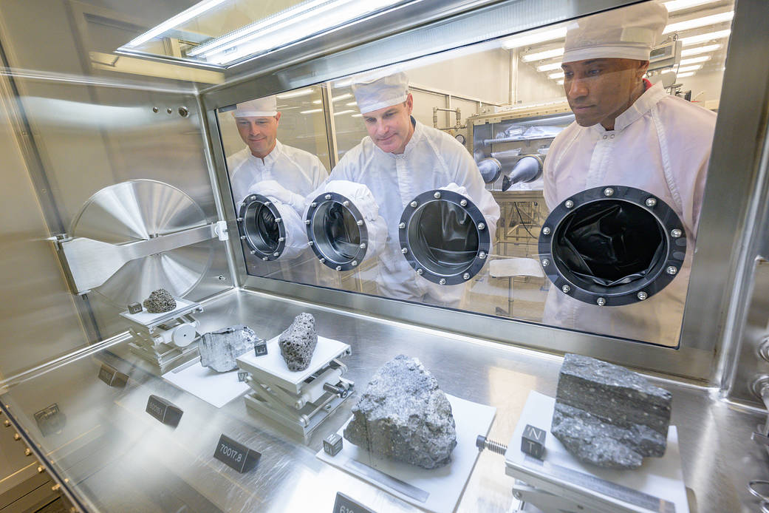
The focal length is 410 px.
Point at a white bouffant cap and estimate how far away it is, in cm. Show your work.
Position in the image: (379, 90)
Opposite edges: (352, 93), (408, 86)
Apparent span = sqrt((408 - 352)**2 + (93 - 86)**2) = 56 px
Physical span ~ 17.7 cm
Distance from the camera = focal length * physical span / apparent span = 410 * 17.7 / 56 = 129.6 cm
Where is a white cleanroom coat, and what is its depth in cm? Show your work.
Position in the image: (649, 167)
Opposite edges: (617, 335), (654, 86)
Apparent span = sqrt((654 - 617)**2 + (335 - 86)**2) = 252 px
Physical span ~ 62.0 cm
Distance from the camera = focal length * physical span / apparent span = 410 * 62.0 / 252 = 100.9 cm
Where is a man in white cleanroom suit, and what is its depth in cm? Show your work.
Position in the image: (408, 176)
Opposite edges: (385, 77), (435, 303)
Apparent span = sqrt((435 - 385)**2 + (303 - 77)**2) = 231 px
Physical span ~ 76.0 cm
Distance from the camera = focal length * physical span / apparent span = 410 * 76.0 / 231 = 134.9 cm
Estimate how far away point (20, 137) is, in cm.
130.3
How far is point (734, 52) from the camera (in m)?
0.859
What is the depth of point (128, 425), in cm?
110.6
